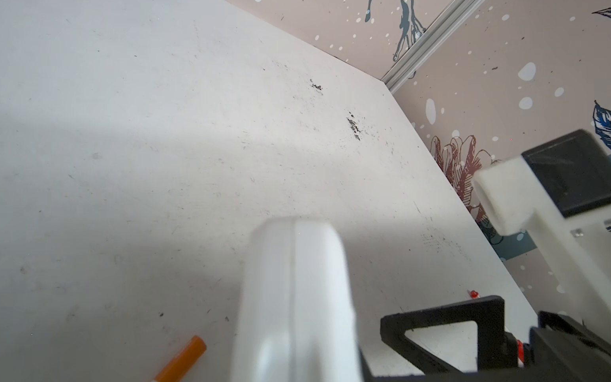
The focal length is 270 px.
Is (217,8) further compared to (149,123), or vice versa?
(217,8)

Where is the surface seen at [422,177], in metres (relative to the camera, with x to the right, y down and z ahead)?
(0.226, -0.026, 0.521)

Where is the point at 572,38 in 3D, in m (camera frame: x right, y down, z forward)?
(0.505, -0.270, 0.491)

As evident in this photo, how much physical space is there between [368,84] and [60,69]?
581 mm

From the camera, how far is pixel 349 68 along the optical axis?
24.09 inches

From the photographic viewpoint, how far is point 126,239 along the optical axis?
16.6 centimetres

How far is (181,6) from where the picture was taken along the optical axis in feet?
1.086

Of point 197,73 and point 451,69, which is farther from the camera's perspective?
point 451,69

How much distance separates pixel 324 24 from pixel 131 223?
0.555 metres

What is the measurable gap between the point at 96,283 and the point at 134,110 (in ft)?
0.429

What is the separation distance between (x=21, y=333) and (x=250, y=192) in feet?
0.508

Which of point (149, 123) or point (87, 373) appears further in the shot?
point (149, 123)

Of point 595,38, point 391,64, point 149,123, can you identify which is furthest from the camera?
point 391,64

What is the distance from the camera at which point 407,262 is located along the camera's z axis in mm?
338

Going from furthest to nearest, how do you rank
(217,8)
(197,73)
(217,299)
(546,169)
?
(217,8) → (197,73) → (217,299) → (546,169)

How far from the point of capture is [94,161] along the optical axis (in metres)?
0.176

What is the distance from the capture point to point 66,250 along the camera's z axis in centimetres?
14.6

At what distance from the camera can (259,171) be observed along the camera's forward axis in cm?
26.5

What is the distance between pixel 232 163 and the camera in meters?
0.249

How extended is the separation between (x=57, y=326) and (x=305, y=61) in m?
0.462

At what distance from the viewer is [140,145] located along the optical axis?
0.201 m

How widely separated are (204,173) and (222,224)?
0.046 m

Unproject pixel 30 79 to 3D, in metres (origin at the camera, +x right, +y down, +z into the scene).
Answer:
(-0.190, -0.072, 0.176)
